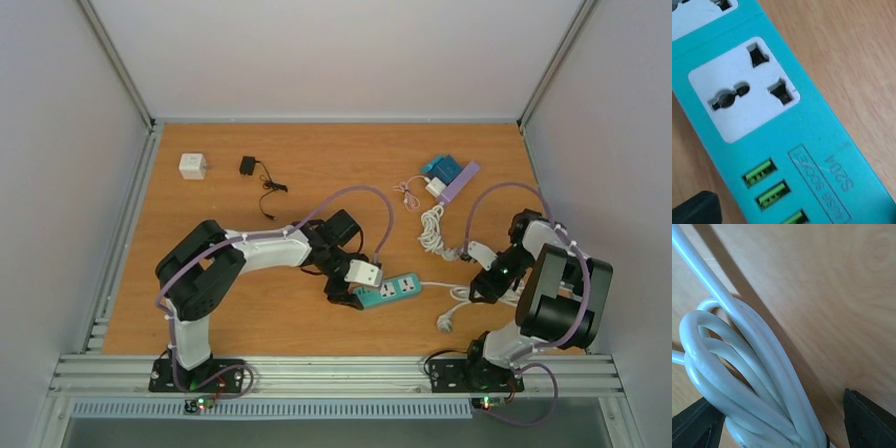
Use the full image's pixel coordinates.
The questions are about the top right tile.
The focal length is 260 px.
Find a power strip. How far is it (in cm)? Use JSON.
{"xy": [767, 124], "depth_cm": 9.9}
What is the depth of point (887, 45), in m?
0.14
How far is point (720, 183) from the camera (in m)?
0.12
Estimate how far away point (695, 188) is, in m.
0.12
